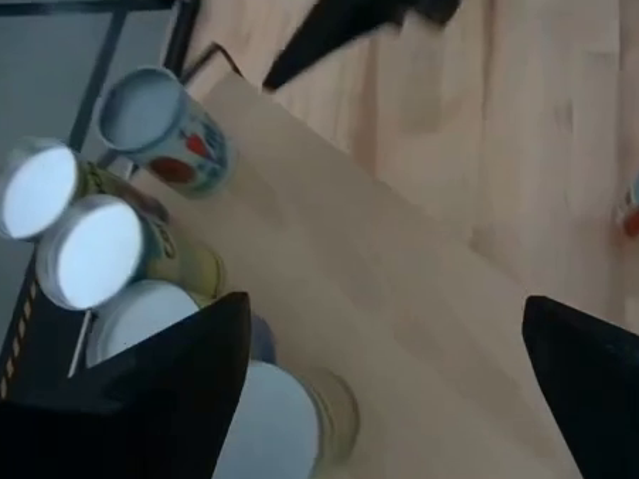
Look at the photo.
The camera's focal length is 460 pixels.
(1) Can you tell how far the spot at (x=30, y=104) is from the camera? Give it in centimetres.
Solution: Roughly 191.1 cm.
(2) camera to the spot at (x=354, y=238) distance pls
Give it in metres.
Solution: Roughly 0.329 m.
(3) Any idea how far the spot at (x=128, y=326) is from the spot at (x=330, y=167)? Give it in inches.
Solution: Roughly 7.1 in.
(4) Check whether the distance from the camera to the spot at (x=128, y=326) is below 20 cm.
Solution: Nope.
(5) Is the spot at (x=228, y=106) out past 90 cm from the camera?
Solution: Nope.
